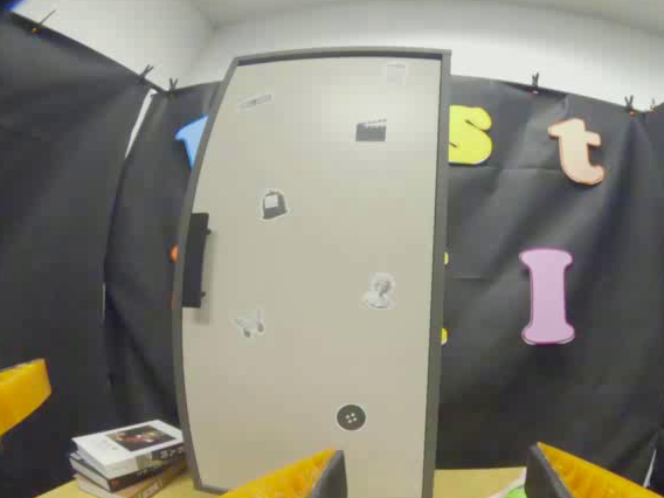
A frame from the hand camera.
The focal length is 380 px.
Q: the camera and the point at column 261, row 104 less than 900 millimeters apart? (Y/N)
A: Y
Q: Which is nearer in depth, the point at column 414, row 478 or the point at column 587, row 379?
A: The point at column 414, row 478
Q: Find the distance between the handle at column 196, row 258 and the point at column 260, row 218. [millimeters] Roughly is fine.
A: Approximately 114 millimeters
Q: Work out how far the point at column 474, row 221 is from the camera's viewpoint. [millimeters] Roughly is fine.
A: Approximately 1077 millimeters
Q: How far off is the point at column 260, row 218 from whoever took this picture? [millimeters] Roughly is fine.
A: Approximately 538 millimeters
